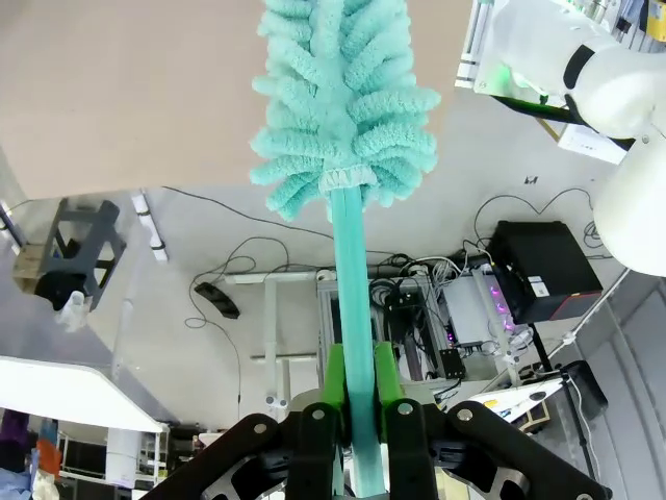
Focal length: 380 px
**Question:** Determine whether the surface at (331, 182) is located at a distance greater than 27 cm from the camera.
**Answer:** No

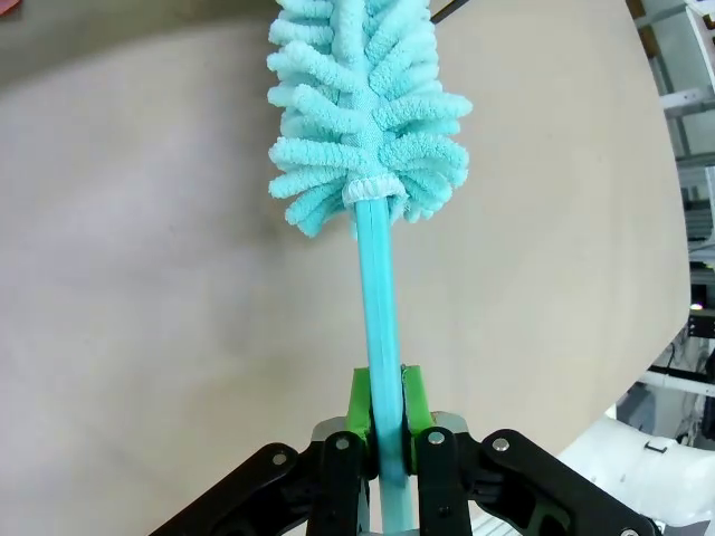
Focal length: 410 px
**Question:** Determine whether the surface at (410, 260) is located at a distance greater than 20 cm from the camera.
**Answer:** Yes

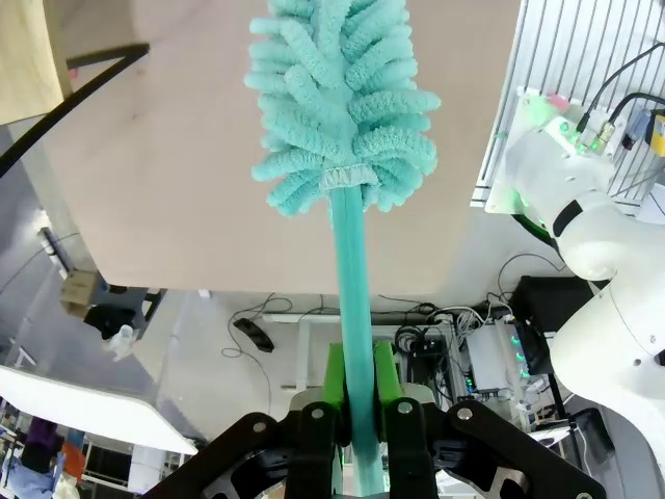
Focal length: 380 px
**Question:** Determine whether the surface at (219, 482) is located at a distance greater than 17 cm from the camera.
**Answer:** No

